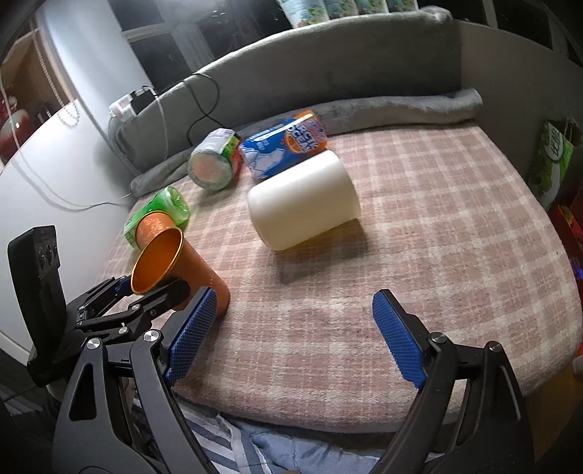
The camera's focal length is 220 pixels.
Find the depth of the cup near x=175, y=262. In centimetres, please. around 15.5 centimetres
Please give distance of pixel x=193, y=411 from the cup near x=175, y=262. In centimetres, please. around 16.6 centimetres
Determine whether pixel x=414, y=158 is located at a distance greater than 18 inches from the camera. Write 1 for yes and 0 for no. 0
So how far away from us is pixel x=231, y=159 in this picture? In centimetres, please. around 34.1 centimetres
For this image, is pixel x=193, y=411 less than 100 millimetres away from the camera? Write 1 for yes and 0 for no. 0
